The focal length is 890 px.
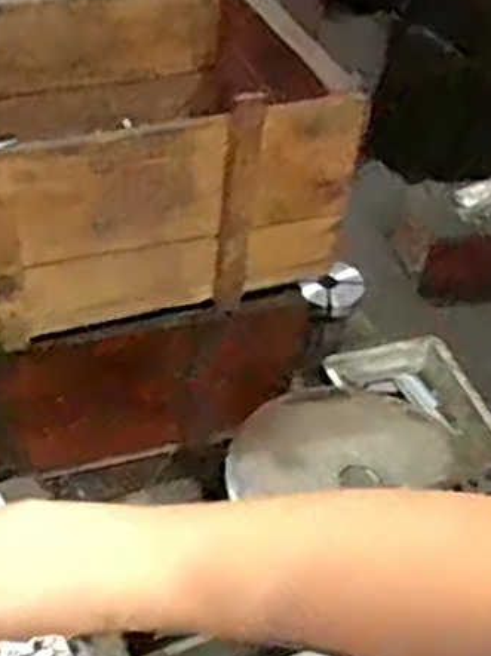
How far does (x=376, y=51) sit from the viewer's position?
101.90 inches

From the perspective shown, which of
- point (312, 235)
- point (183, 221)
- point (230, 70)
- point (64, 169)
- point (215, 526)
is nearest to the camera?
point (215, 526)

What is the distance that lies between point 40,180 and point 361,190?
5.759 feet

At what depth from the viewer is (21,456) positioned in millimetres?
745

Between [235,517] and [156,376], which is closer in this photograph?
[235,517]

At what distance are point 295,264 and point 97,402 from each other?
8.28 inches

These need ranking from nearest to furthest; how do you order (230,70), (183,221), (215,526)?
(215,526) → (183,221) → (230,70)

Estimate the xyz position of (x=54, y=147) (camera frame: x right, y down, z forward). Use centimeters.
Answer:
(-12.2, -11.4, 57.5)

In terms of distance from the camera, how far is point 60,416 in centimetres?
76.2

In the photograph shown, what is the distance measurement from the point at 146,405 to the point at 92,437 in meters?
0.055

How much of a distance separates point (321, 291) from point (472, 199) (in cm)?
155.3

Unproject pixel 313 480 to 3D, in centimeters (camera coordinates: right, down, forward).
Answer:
(4.8, 10.7, 62.6)

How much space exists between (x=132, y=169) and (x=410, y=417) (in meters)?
0.278

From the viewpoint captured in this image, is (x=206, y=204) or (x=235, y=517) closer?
(x=235, y=517)

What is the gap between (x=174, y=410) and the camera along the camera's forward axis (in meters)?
0.791

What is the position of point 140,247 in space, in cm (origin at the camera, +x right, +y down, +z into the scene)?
(-7.6, -5.8, 64.6)

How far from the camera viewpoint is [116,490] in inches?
30.48

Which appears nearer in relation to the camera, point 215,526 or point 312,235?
point 215,526

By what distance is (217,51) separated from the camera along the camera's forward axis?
0.808 m

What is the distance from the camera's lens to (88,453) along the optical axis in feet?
2.526

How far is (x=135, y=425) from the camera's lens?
2.575ft

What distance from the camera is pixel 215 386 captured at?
0.795 meters

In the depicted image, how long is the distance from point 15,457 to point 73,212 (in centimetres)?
24.2
